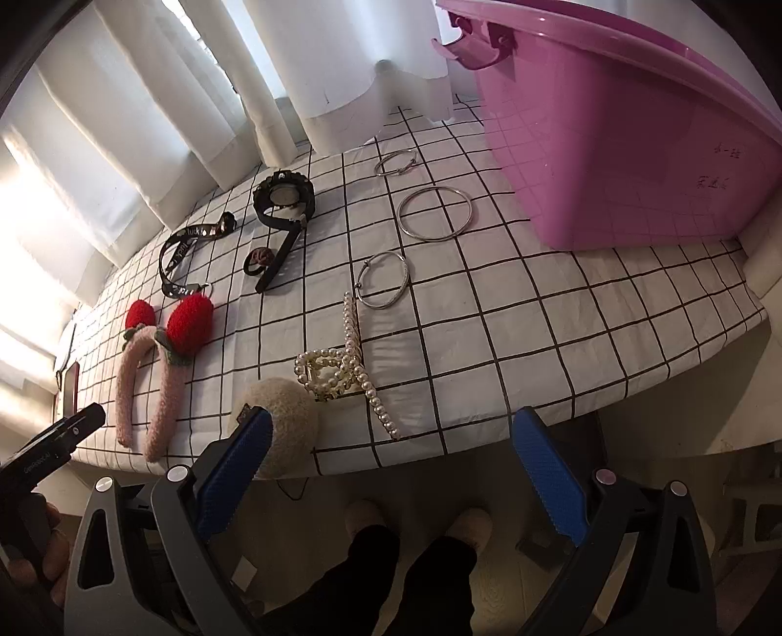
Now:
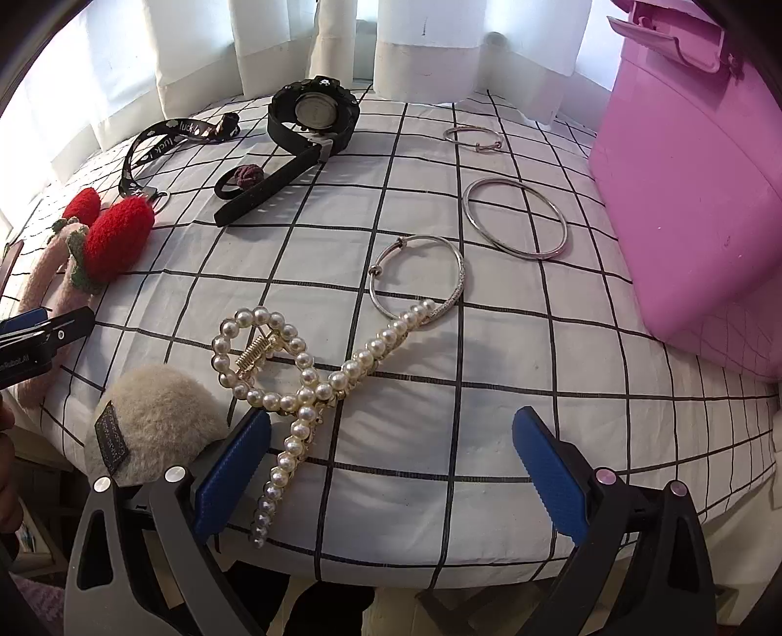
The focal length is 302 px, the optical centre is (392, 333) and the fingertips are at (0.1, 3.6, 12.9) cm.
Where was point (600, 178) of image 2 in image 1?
[495, 147]
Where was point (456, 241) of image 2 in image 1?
[398, 249]
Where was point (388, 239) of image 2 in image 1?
[360, 264]
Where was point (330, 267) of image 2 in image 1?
[334, 293]
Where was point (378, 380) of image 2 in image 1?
[374, 341]
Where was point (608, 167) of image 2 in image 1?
[500, 133]
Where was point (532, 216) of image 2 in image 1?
[445, 208]
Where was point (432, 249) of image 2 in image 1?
[386, 260]
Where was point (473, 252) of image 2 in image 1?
[411, 251]
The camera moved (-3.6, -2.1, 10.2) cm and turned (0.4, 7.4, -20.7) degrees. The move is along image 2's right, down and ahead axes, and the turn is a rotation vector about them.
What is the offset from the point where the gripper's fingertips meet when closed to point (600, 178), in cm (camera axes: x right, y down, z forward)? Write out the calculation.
In image 1: (495, 147)
Lens distortion: too large to triangulate
Estimated depth ≈ 18.2 cm
Right of the camera ≈ 17.4 cm
Down from the camera ≈ -12.9 cm
Offset = (right, down, depth) − fingertips = (17.4, -12.9, 18.2) − (0.1, 3.6, 12.9) = (17.3, -16.5, 5.3) cm
If I closed now, would that point be between the fingertips? no
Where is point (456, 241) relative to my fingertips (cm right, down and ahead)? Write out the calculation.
In image 1: (398, 249)
Lens distortion: small
Corrected for the turn = (398, 249) rotated by (-0.4, -7.4, 20.7) degrees = (389, 252)
Shift in x = 389 − 456 = -67 px
Pixels from centre = 389 − 392 = -3 px
Depth = (focal length × move right − pixels from centre × move ahead) / shift = (302 × (-3.6) − (-3) × 10.2) / (-67) = (-1087.2 − (-30.6)) / (-67) = -1056.6 / (-67) = 15.8 cm
Right of the camera ≈ 3.5 cm
Down from the camera ≈ -5.0 cm
Offset = (right, down, depth) − fingertips = (3.5, -5.0, 15.8) − (0.1, 3.6, 12.9) = (3.4, -8.6, 2.9) cm
If I closed now, would that point be between the fingertips? no
